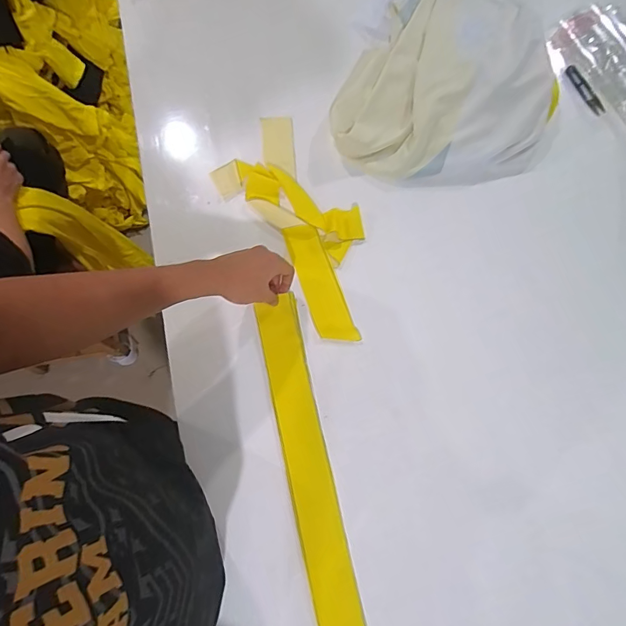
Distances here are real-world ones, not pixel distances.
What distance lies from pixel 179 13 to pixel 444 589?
112.5 centimetres

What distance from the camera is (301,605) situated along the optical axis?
54.1 centimetres

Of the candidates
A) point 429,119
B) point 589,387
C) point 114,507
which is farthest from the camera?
point 429,119

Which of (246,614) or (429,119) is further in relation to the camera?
(429,119)

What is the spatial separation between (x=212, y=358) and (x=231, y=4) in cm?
74.7

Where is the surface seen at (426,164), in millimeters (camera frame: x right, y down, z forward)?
(202, -264, 718)

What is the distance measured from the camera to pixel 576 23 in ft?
2.60

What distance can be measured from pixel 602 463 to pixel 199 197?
2.448 ft

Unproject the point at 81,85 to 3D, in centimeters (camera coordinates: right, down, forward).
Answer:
(-82.7, -81.2, 144.7)

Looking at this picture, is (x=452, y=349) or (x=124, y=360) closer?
(x=452, y=349)

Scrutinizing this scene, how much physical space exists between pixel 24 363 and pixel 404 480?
51.6 centimetres

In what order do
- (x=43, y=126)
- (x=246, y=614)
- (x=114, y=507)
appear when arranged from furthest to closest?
(x=43, y=126) → (x=246, y=614) → (x=114, y=507)

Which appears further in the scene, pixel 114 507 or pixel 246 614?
pixel 246 614

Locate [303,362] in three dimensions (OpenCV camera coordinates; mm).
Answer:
(-15, 77, 630)

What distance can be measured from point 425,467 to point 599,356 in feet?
1.01

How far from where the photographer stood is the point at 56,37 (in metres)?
1.40

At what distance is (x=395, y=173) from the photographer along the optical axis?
726 mm

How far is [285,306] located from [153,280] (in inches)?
8.90

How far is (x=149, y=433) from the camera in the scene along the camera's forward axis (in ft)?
1.55

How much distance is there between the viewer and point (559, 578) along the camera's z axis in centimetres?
54.2

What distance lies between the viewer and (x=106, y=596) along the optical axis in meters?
0.26

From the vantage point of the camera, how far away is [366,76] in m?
0.73

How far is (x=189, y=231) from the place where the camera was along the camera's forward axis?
691 mm
